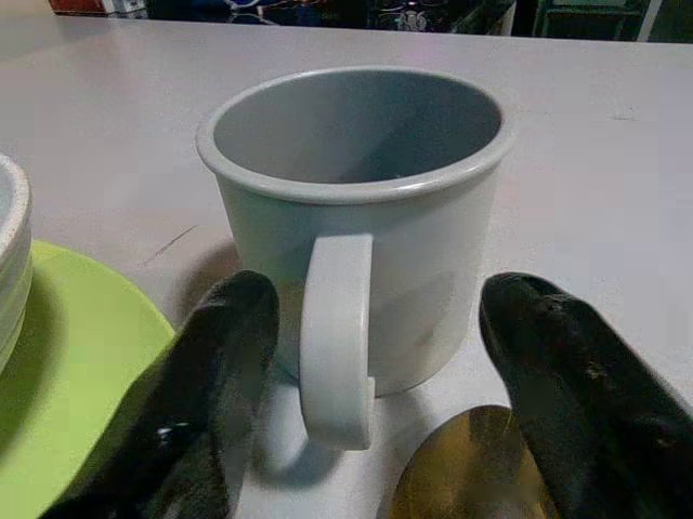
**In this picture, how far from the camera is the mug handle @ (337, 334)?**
82mm

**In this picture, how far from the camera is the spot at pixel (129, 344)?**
141mm

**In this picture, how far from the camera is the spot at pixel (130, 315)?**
149mm

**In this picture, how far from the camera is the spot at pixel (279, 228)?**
106mm

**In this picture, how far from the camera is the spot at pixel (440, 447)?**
113mm

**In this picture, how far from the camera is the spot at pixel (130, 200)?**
229mm

